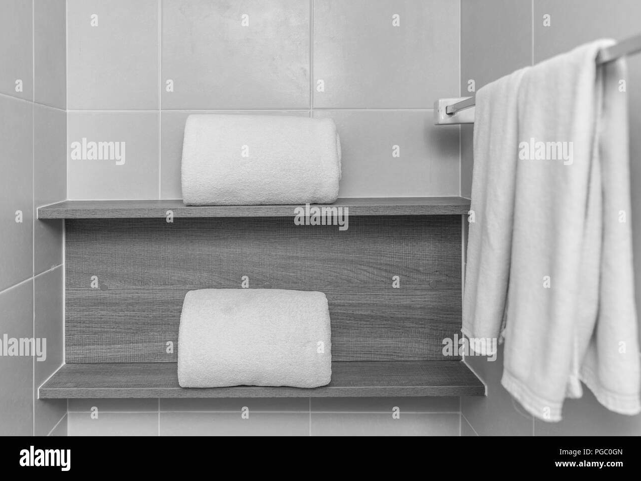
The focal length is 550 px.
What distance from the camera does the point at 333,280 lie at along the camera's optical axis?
112 cm

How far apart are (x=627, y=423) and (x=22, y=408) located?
0.90m

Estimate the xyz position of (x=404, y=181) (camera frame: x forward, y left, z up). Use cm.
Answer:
(114, -18, 12)

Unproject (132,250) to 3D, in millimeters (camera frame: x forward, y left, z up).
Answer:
(1108, 381, -20)

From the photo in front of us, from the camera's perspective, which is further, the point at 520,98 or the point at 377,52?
the point at 377,52

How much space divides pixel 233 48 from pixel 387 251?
521 mm

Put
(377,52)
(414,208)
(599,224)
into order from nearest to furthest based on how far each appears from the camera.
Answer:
1. (599,224)
2. (414,208)
3. (377,52)

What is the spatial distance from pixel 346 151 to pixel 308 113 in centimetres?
11

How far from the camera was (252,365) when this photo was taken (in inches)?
37.5

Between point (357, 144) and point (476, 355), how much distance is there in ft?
1.60

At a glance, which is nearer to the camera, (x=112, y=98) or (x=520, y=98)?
(x=520, y=98)

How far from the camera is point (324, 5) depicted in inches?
44.1

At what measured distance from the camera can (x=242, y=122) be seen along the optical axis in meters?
0.98

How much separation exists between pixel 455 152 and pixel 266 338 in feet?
1.79

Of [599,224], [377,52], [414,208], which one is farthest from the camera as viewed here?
[377,52]

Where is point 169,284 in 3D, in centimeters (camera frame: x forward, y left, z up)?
(111, 31, -9)

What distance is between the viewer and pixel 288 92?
3.69 feet

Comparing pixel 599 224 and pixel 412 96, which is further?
pixel 412 96

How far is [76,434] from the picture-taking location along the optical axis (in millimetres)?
1142

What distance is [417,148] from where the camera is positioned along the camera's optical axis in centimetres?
114

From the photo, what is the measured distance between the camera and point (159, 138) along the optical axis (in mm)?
1122

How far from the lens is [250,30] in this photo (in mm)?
1118

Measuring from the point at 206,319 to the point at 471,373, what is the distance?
52 cm
